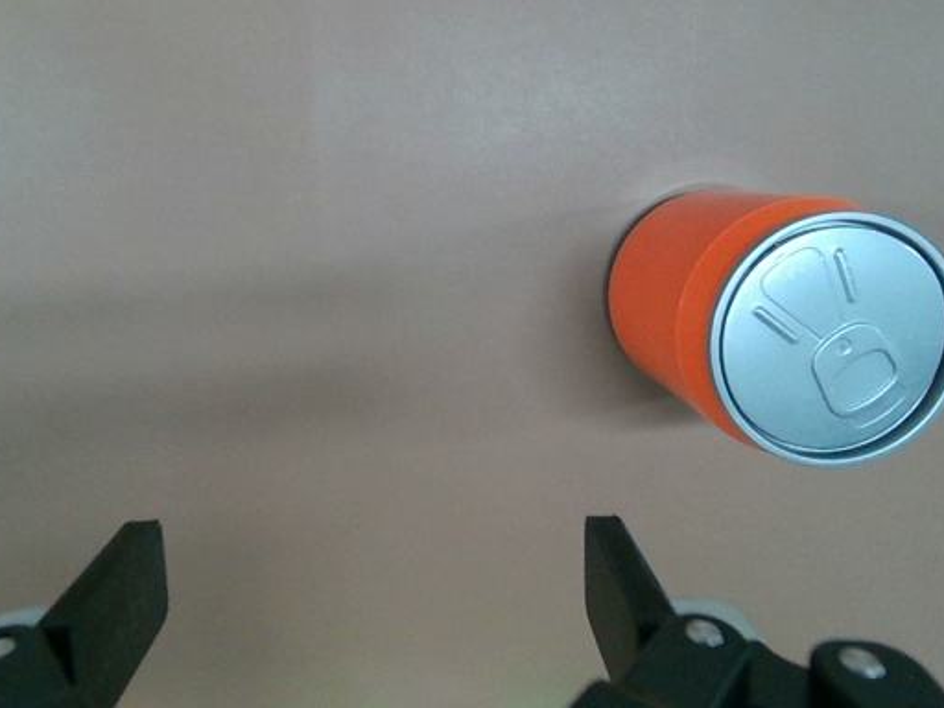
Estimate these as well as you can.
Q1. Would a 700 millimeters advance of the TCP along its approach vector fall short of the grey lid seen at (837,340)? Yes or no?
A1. No.

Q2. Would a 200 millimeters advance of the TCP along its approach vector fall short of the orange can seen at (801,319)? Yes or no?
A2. Yes.

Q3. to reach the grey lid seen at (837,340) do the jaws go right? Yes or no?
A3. Yes.

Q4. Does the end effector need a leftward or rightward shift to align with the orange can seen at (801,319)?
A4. Right.

